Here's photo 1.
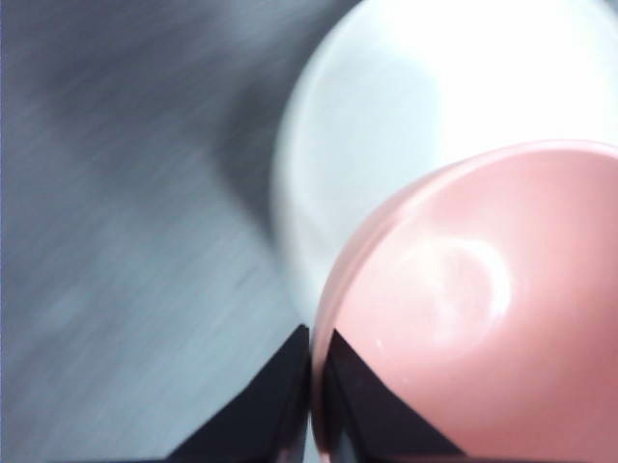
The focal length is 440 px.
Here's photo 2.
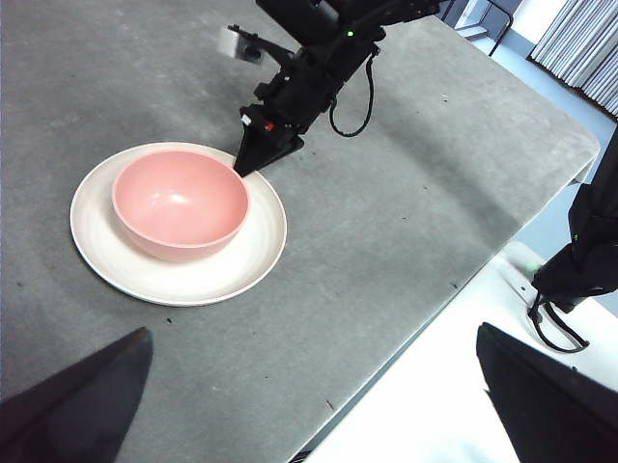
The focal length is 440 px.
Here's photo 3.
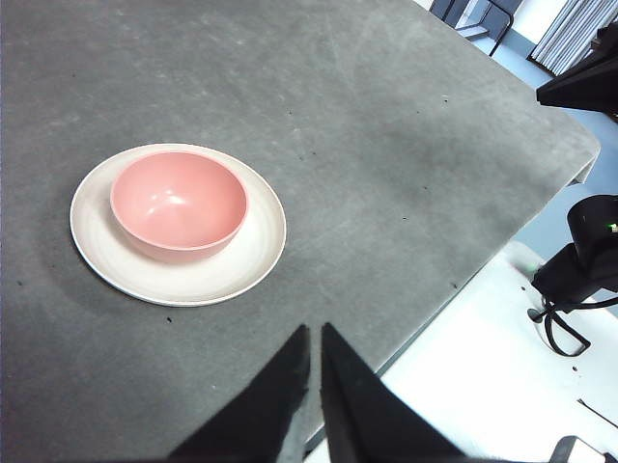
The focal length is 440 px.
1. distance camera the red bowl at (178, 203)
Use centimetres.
It's roughly 46.9 cm from the lens.
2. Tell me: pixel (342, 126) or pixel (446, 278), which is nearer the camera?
Pixel (446, 278) is nearer.
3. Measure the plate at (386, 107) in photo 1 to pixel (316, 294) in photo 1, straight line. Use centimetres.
Looks like 9.8 cm.
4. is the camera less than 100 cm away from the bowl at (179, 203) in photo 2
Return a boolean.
True
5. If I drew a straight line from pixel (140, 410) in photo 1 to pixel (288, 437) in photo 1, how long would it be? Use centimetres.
Close to 15.4 cm.
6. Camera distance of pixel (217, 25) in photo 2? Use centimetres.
Its depth is about 72.0 cm.
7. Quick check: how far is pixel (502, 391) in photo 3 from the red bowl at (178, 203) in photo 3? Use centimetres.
That's roughly 38.8 cm.
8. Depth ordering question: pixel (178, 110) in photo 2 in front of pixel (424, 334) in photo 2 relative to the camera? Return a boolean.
False
